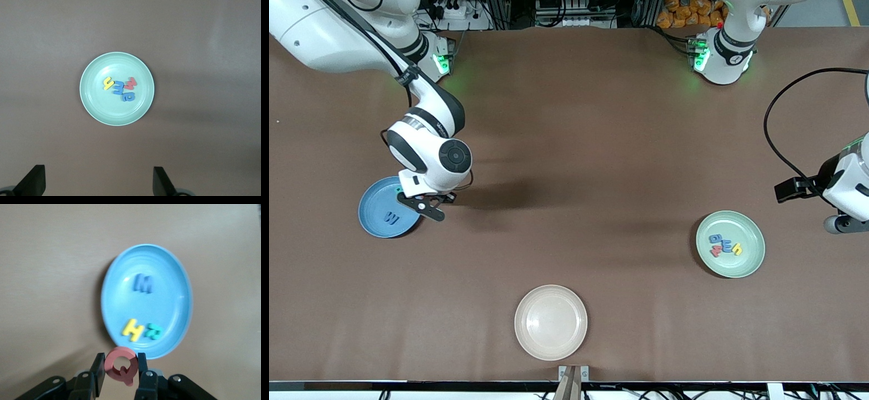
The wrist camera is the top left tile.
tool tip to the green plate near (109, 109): 36.8 centimetres
